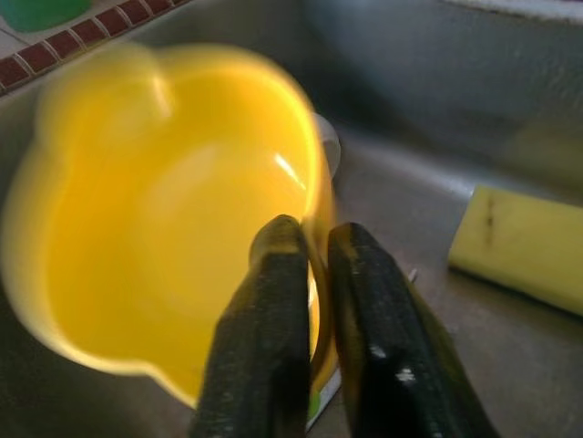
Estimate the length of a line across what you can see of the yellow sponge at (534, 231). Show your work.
True span ≈ 6.7 cm
Opposite edges: (513, 288), (547, 200)
Span in pixels = √((547 - 513)² + (288 - 200)²) = 94 px
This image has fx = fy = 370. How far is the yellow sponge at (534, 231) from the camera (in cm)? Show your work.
Distance = focal length × true span / span in pixels = 370 × 6.7 / 94 = 26.4 cm
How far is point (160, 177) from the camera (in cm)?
16.2
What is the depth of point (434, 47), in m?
0.245
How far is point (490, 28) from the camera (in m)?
0.214
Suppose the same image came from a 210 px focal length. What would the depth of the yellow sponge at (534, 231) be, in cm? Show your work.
Distance = focal length × true span / span in pixels = 210 × 6.7 / 94 = 15.0 cm
